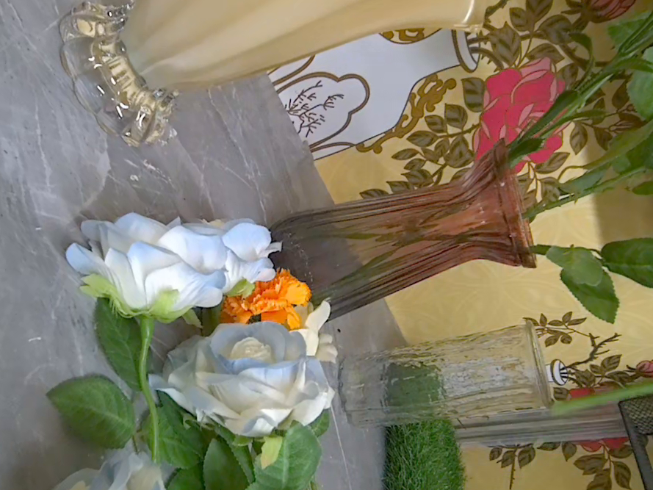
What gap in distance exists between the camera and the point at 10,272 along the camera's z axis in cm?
22.9

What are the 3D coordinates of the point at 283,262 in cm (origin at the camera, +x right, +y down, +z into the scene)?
(-4.2, 1.7, 45.9)

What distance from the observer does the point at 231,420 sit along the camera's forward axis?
0.798ft

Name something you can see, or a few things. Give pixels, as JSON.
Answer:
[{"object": "clear glass vase", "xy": [444, 377]}]

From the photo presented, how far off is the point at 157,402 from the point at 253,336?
7.6 cm

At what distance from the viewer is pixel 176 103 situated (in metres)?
0.408

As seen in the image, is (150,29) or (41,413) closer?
(41,413)

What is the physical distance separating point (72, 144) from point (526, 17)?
0.480 meters

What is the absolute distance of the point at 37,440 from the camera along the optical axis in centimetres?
21.5

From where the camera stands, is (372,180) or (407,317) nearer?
(372,180)

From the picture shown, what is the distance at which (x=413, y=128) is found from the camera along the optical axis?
2.162ft

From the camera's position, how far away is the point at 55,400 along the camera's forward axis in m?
0.229

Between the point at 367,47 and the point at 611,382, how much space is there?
26.11 inches

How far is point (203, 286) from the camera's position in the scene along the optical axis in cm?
27.9

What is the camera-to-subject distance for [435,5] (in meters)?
0.268

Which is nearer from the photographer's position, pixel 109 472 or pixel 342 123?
pixel 109 472

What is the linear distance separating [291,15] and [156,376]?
0.671 ft

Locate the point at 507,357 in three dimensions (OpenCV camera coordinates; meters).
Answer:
(0.163, 0.100, 0.482)
